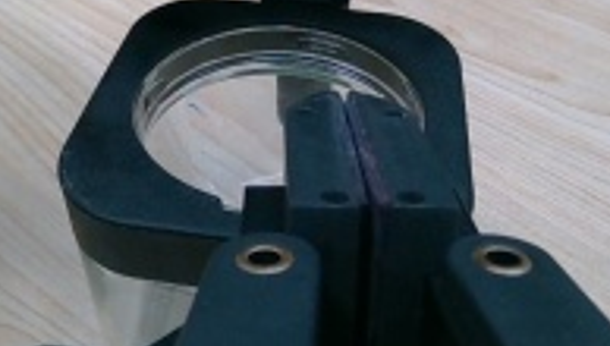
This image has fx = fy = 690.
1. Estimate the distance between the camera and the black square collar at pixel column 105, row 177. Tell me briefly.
Depth: 11.7 centimeters.
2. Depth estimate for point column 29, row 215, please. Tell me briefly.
That's 21.8 centimeters.
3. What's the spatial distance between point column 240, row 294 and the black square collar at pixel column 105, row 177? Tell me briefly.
I get 5.8 centimeters.
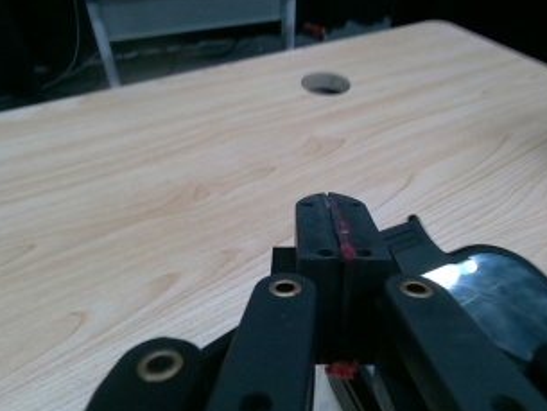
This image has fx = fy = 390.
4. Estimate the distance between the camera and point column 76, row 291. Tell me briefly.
Depth: 21.6 centimeters.
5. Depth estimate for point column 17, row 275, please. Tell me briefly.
That's 22.3 centimeters.
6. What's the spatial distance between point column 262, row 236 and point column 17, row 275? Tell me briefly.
I get 14.0 centimeters.
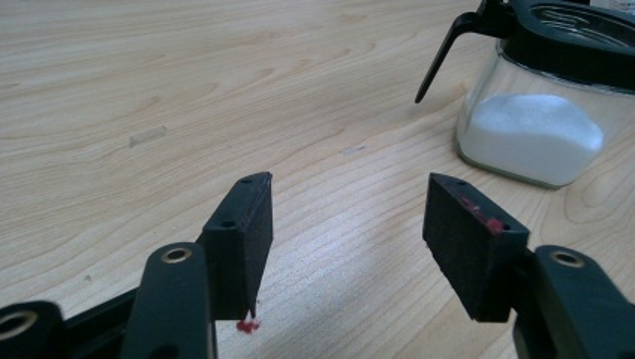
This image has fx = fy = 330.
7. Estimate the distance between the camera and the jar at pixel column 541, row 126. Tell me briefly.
Depth: 17.2 centimeters.
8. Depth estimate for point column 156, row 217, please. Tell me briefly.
That's 15.6 centimeters.
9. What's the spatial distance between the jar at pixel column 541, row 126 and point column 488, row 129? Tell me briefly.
I get 2.5 centimeters.
